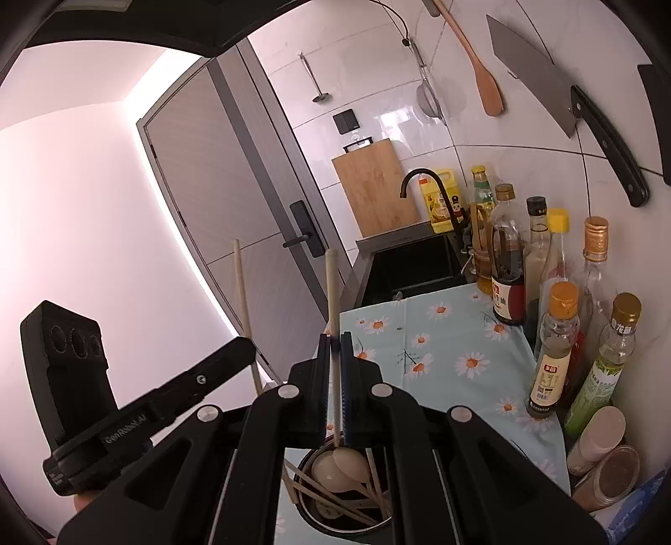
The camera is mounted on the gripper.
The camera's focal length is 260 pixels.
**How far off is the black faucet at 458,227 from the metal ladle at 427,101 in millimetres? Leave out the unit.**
471

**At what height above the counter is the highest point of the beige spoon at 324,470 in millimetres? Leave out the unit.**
154

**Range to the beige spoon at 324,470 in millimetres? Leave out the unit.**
182

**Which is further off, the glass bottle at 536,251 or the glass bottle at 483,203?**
glass bottle at 483,203

